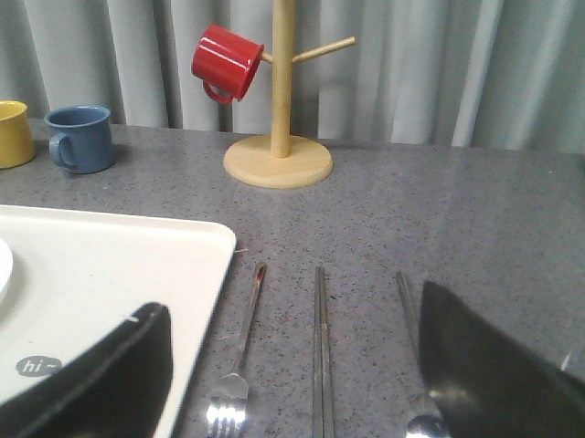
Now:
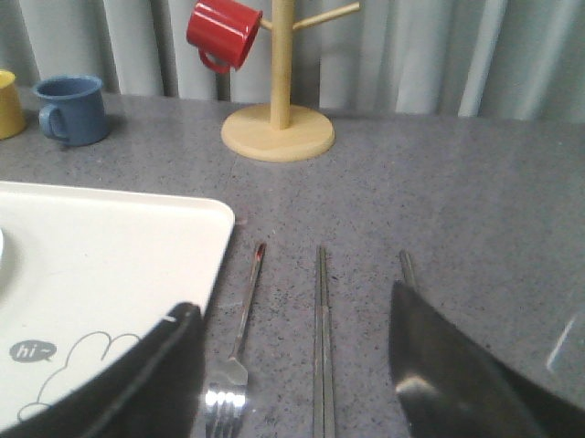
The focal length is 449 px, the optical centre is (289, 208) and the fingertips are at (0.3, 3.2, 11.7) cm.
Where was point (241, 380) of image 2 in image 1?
[242, 393]
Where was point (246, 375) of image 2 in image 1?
[247, 389]
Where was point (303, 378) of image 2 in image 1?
[303, 392]
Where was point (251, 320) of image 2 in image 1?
[252, 337]
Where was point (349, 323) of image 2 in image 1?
[347, 340]
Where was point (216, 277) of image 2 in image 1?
[217, 297]
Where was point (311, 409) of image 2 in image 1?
[310, 422]
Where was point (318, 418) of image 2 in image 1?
[318, 430]
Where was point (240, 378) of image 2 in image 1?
[241, 392]
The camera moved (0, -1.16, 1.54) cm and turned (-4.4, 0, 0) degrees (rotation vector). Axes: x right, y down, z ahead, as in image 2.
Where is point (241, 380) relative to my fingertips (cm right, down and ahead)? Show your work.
Same point in image 1: (242, 393)
Lens distortion: small
Without the rotation = (242, 393) rotated by (4.4, 0, 0) degrees = (243, 354)
Disparity in y = 354 - 380 = -26 px
Pixels from centre = 354 - 208 = 146 px
Depth = (focal length * move down - pixels from centre * move ahead) / disparity = (449 * (-1.16) - 146 * 1.54) / (-26) = (-520.84 - 224.84) / (-26) = -745.68 / (-26) = 28.7 cm
Right of the camera = (x - centre x) * depth / focal length = (241 - 289) * 28.7 / 449 = -3.1 cm
Down from the camera = (y - centre y) * depth / focal length = (380 - 208) * 28.7 / 449 = 11.0 cm
From the fingertips = (right, down, depth) - fingertips = (-3.1, 11.0, 28.7) - (0.3, 3.2, 11.7) = (-3.4, 7.8, 17.0) cm
Is that point where the fingertips would close? no
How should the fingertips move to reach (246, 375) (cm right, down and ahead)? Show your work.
Same point in image 1: (247, 389)
Lens distortion: small
Without the rotation = (247, 389) rotated by (4.4, 0, 0) degrees = (248, 350)
Disparity in y = 350 - 375 = -25 px
Pixels from centre = 350 - 208 = 142 px
Depth = (focal length * move down - pixels from centre * move ahead) / disparity = (449 * (-1.16) - 142 * 1.54) / (-25) = (-520.84 - 218.68) / (-25) = -739.52 / (-25) = 29.6 cm
Right of the camera = (x - centre x) * depth / focal length = (246 - 289) * 29.6 / 449 = -2.8 cm
Down from the camera = (y - centre y) * depth / focal length = (375 - 208) * 29.6 / 449 = 11.0 cm
From the fingertips = (right, down, depth) - fingertips = (-2.8, 11.0, 29.6) - (0.3, 3.2, 11.7) = (-3.1, 7.8, 17.9) cm
Is that point where the fingertips would close? no
